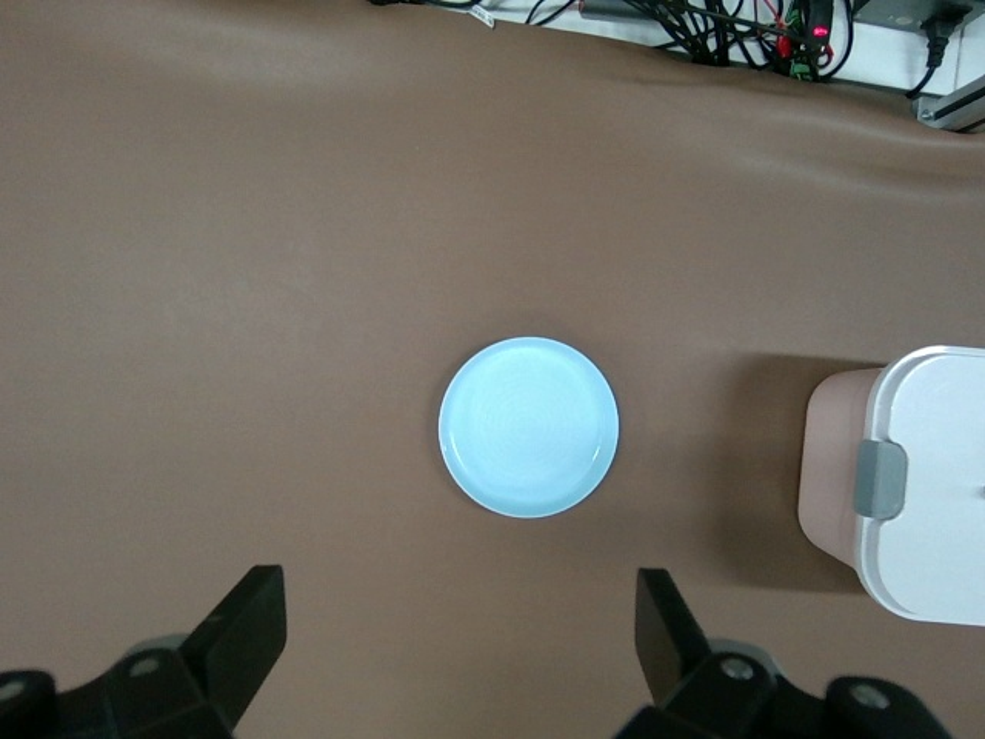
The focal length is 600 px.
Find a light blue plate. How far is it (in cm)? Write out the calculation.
Position in the image: (528, 422)
Edge pixels: (528, 337), (528, 516)
Size in the image = 516 - 337 = 179 px
Actual size ~ 18.4 cm
Depth = focal length * actual size / size in the image = 600 * 18.4 / 179 = 61.7 cm
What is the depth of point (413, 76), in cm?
62.2
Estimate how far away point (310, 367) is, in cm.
61.2
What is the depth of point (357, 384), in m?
0.62
